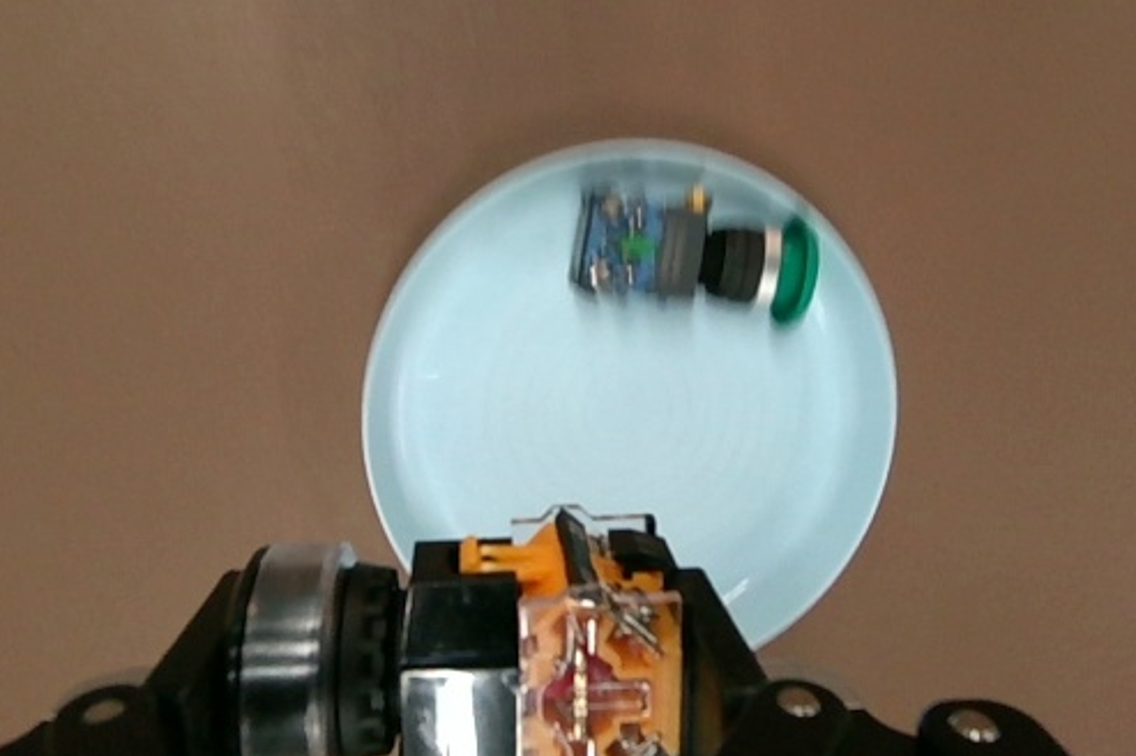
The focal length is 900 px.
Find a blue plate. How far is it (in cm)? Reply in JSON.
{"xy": [521, 392], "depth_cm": 31.6}
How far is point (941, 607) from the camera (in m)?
0.340
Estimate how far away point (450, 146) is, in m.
0.312
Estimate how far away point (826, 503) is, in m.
0.326
